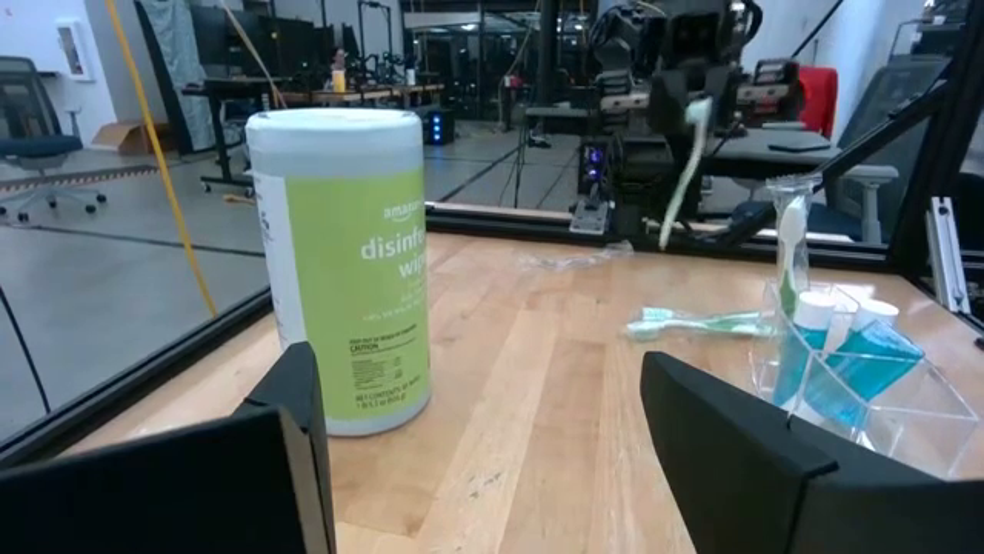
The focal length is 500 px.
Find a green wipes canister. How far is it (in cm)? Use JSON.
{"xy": [335, 156], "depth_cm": 27.1}
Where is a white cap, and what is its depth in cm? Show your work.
Pixel: (815, 307)
Opposite edges: (810, 328), (819, 290)
Size in the image = √((819 − 810)² + (328 − 290)²) = 39 px
Actual size ≈ 2.7 cm
Depth = focal length × actual size ÷ size in the image = 500 × 2.7 ÷ 39 = 34.6 cm
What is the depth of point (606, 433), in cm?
35.9
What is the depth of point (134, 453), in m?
0.05
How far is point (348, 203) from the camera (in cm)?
28.3
